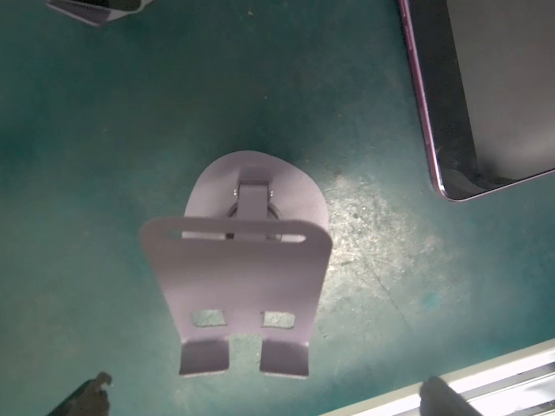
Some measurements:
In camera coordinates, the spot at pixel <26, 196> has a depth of 18.1 cm.
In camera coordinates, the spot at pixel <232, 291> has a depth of 11.5 cm.
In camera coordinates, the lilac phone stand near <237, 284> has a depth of 11.1 cm.
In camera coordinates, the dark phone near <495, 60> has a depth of 16.3 cm.
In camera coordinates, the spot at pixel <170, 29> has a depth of 16.1 cm.
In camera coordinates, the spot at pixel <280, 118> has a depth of 17.3 cm.
